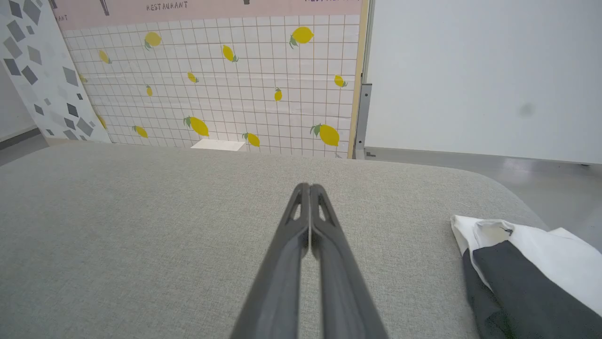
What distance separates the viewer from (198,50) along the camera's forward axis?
32.77 inches

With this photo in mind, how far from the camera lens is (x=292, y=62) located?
78.6cm

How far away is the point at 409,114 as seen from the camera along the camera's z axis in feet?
3.139

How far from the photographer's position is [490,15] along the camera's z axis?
734mm

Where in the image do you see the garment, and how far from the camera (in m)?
(522, 273), 0.196 m

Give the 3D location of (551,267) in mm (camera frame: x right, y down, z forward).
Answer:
(251, 99, 216)

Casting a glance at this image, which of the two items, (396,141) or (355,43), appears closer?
(355,43)

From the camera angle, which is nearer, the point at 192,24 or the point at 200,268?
the point at 200,268

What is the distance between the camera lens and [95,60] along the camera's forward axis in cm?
94.5

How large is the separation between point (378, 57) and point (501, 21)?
1.329 feet

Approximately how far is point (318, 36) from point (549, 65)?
0.823m

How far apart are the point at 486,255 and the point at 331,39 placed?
2.324 feet

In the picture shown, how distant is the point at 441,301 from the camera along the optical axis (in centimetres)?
21.5

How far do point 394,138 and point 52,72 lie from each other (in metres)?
1.599

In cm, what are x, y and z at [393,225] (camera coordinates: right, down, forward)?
(12.0, 7.3, 29.5)

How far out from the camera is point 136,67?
92.3cm

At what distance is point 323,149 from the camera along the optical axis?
0.929m

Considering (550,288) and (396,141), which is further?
(396,141)
